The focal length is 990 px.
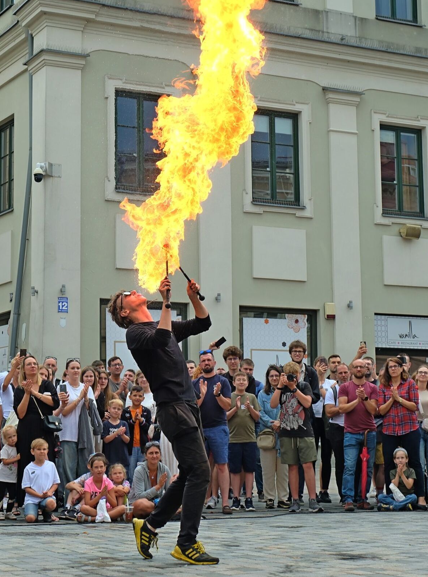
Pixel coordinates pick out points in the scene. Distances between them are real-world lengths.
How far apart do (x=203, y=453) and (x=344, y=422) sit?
5645mm

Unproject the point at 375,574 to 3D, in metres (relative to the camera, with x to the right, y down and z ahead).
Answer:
(1.05, 1.85, 6.44)

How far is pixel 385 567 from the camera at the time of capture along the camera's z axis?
6750 millimetres

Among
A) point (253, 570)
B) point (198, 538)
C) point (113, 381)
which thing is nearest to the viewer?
point (253, 570)

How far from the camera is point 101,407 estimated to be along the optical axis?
12.6m

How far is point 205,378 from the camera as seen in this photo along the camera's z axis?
40.0 ft

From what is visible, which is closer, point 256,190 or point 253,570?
point 253,570

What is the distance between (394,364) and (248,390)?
2024 millimetres

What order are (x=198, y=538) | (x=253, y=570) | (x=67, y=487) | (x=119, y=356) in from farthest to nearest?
(x=119, y=356)
(x=67, y=487)
(x=198, y=538)
(x=253, y=570)

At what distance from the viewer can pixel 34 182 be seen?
57.7 feet

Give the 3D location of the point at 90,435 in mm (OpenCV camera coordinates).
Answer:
(-1475, 1759, 11892)

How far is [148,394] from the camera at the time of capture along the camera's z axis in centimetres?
1319

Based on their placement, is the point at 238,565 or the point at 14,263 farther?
the point at 14,263

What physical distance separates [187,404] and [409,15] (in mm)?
15612

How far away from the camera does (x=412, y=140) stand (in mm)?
20653

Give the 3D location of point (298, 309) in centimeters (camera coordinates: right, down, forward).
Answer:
(163, 41, 1903)

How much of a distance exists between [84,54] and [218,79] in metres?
7.99

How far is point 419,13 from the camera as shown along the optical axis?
68.5 feet

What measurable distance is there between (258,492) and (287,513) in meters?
2.20

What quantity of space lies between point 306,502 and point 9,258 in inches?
322

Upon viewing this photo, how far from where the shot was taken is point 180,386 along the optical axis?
7366 mm

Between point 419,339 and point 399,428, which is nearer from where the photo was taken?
point 399,428

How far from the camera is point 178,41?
60.4 feet
